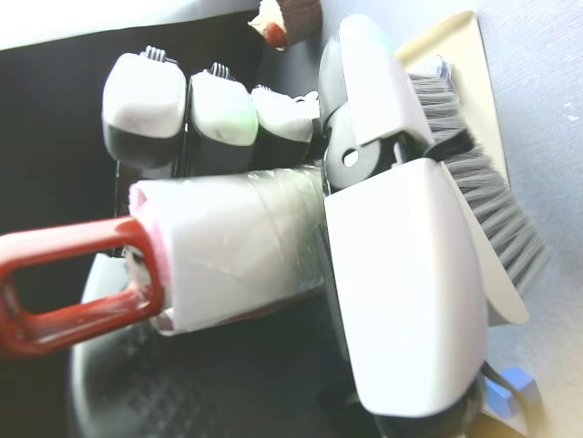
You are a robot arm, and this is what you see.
need distance the surface at <513, 68> to the surface at <567, 81>
Answer:
approx 3.6 cm
Do you think the surface at <555, 397> or the surface at <557, 170> is closer to the camera?
Answer:
The surface at <557, 170> is nearer the lens.
How far does the surface at <567, 81> lie from the point of view of this shot?
Answer:
Maybe 16.0 cm.
I need to know which is nearer the camera, the surface at <540, 169> or the surface at <525, 405>.
Answer:
the surface at <540, 169>
Depth estimate for the surface at <455, 81>, please.
Answer:
Maybe 22.2 cm.
camera to the surface at <513, 68> distance pls
Answer:
Maybe 18.4 cm.
The surface at <557, 170> and the surface at <555, 397>: distance?
Answer:
Just about 18.8 cm.
How distant is the surface at <540, 169> from the surface at <525, 405>?
Answer:
Approximately 21.0 cm.
